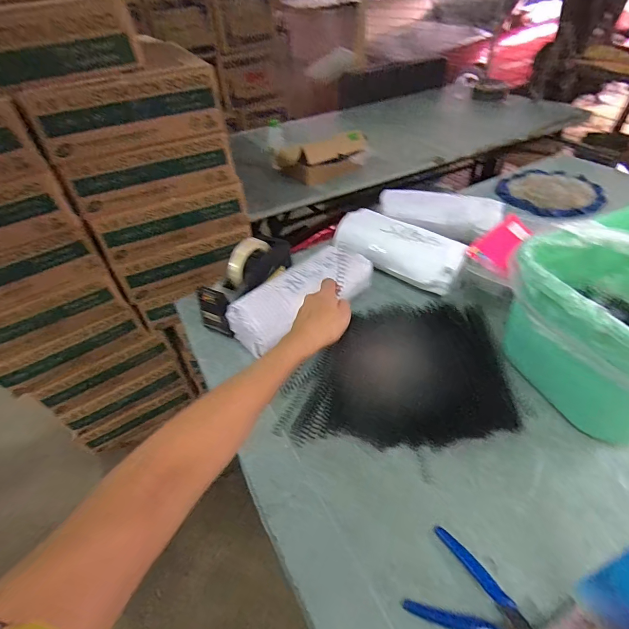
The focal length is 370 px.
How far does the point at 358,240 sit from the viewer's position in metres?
0.781

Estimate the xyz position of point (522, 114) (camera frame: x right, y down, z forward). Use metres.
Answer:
(1.284, -1.231, 2.217)

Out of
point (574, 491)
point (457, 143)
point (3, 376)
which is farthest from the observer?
point (457, 143)

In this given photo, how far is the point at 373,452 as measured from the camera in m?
0.484

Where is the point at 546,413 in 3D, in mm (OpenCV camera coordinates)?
(319, 137, 498)

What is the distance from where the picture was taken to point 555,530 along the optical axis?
1.307 ft

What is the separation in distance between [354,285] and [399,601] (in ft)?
1.507

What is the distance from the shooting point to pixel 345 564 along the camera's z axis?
0.397 metres

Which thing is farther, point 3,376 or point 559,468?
point 3,376

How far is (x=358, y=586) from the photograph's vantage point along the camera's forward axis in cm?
38.1

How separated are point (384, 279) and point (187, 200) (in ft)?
2.251

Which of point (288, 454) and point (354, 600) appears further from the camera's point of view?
point (288, 454)

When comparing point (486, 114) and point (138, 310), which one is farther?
point (486, 114)

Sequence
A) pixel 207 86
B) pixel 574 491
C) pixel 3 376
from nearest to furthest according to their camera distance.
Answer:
pixel 574 491
pixel 207 86
pixel 3 376

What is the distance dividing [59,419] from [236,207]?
0.979 m

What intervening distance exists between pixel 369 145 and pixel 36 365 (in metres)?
1.428

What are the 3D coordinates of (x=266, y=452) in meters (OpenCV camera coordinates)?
(-0.065, 0.187, 0.505)

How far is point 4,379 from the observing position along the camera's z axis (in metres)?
1.175

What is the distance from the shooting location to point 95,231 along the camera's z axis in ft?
3.312

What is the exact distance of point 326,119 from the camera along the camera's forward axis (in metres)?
1.749

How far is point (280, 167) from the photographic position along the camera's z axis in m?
1.640

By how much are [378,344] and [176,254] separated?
789 millimetres

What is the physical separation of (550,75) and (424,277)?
234.8 cm
